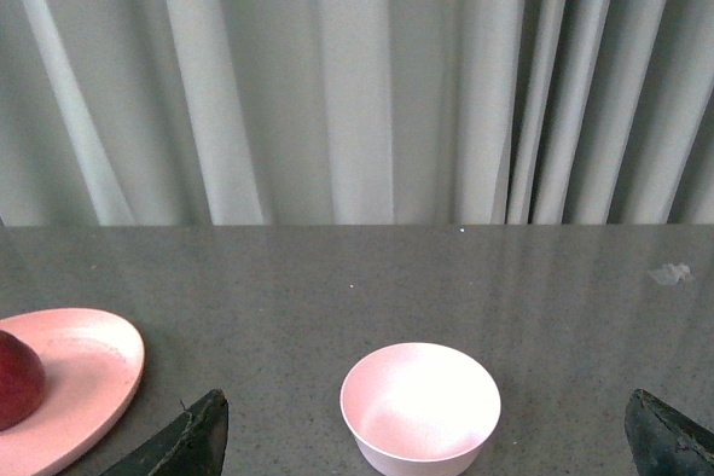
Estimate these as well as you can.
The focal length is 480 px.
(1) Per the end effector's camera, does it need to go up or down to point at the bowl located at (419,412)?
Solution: Down
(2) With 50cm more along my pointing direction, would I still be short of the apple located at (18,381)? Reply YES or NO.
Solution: NO
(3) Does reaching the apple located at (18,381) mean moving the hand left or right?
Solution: Left
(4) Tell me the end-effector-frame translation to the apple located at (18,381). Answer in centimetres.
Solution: Left: 31.0cm, down: 18.6cm and forward: 22.5cm
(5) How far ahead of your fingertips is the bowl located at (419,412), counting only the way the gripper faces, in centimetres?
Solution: Approx. 23.1cm
